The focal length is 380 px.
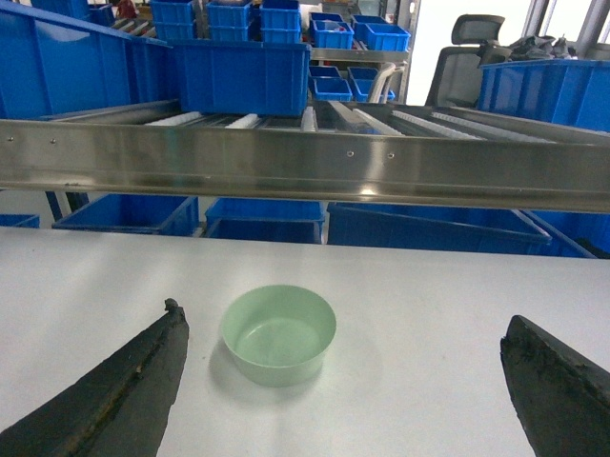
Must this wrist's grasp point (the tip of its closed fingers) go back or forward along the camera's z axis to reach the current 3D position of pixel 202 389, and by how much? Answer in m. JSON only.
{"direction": "forward", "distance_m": 0.268}

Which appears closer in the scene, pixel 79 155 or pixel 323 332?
pixel 323 332

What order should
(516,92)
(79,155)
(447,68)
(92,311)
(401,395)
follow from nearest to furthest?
(401,395) → (92,311) → (79,155) → (516,92) → (447,68)

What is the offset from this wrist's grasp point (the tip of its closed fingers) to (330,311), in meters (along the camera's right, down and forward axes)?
(0.008, 0.060, 0.313)

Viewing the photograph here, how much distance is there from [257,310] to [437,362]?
209 millimetres

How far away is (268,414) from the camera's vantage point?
352 millimetres

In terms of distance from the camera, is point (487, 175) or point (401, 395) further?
point (487, 175)

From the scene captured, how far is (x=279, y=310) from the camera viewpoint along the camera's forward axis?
0.454 m

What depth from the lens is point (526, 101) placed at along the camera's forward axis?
1.119m

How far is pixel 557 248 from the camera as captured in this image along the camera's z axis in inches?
34.53

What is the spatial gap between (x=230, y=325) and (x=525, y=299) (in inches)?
15.89

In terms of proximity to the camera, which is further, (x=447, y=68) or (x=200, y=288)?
(x=447, y=68)

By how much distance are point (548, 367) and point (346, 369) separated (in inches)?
13.35

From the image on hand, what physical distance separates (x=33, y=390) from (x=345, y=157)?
44.7 centimetres

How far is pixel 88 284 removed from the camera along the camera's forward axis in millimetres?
503

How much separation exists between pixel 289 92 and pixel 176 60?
0.292m

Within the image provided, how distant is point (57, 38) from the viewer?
64.8 cm

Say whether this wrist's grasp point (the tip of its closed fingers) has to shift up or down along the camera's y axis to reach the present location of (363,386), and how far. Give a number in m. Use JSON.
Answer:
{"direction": "down", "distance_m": 0.130}

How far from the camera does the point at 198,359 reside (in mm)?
401

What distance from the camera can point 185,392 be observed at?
365 millimetres

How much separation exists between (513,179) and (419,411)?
1.266ft

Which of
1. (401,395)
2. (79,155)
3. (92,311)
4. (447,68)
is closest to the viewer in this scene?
(401,395)

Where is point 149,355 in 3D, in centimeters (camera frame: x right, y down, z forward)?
(-3.4, 2.5, 7.8)

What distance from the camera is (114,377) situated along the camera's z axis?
0.236ft

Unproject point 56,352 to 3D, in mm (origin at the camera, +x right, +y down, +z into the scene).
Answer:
(-276, 126, 403)

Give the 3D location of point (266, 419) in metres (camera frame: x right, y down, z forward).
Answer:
(-0.044, 0.169, 0.347)

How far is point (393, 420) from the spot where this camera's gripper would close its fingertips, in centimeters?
30.1
